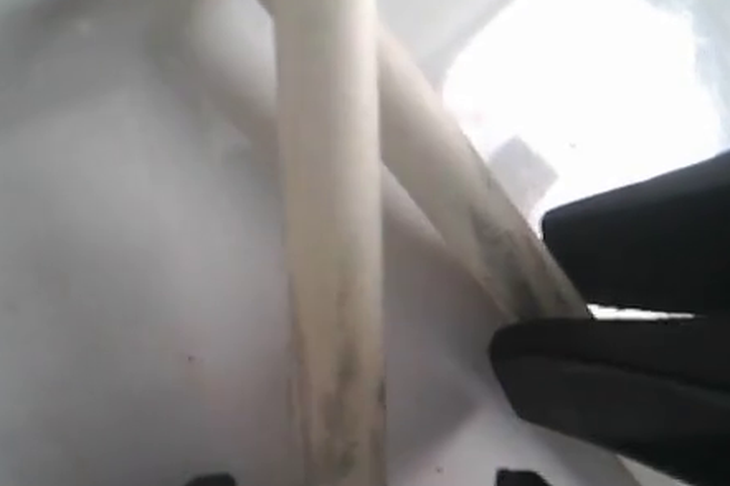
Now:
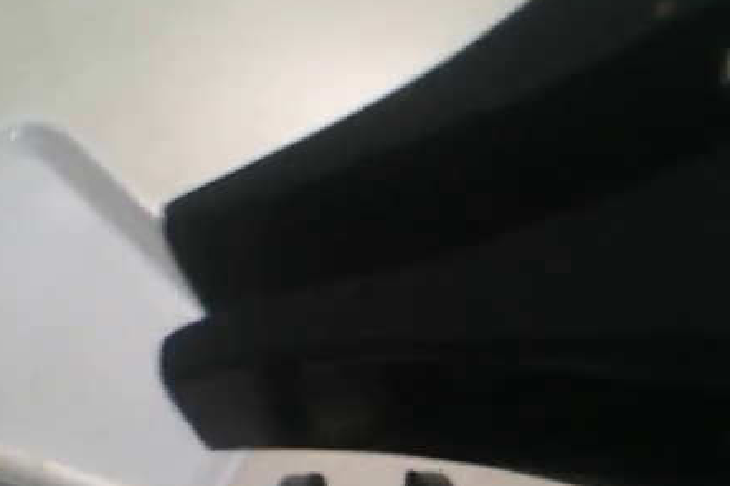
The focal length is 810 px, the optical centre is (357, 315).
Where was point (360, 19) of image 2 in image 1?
out of view
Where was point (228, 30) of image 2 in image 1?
out of view
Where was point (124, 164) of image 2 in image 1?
out of view
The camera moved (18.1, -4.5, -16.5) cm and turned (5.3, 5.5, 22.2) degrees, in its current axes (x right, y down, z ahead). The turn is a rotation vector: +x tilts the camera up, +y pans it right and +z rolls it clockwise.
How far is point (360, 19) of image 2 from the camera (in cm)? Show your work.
Match in image 1: out of view, so can't triangulate
Depth by eye ~ 57.8 cm
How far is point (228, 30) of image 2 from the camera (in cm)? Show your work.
Match in image 1: out of view, so can't triangulate
Depth by eye ~ 50.0 cm
